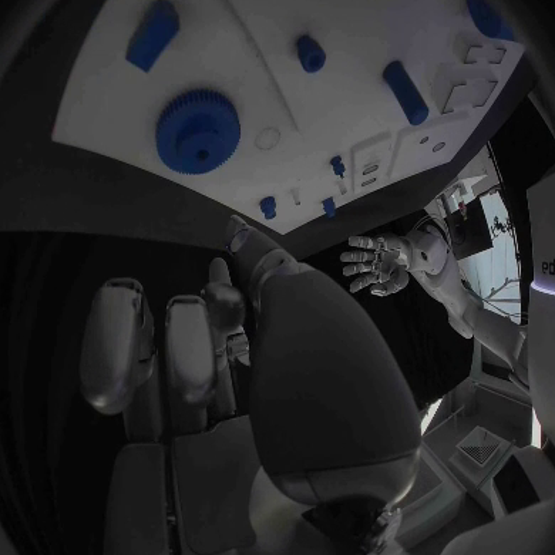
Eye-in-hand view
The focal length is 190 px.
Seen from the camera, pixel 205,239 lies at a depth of 12.3 inches.
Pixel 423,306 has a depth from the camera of 44.0 inches.
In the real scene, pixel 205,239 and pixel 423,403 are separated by 62.5 inches, point to point.
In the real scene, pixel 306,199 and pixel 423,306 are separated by 51.1 inches, point to point.
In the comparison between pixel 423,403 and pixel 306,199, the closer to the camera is pixel 306,199.
